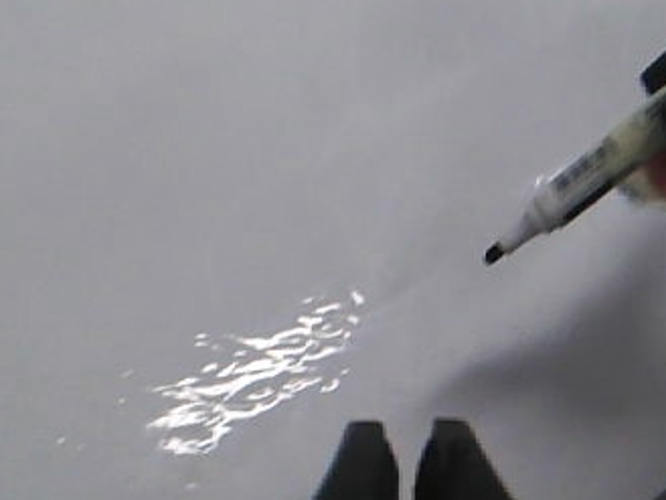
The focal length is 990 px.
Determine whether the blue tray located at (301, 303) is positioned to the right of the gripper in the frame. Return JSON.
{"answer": null}
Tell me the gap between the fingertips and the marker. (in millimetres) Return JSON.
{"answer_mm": 198}
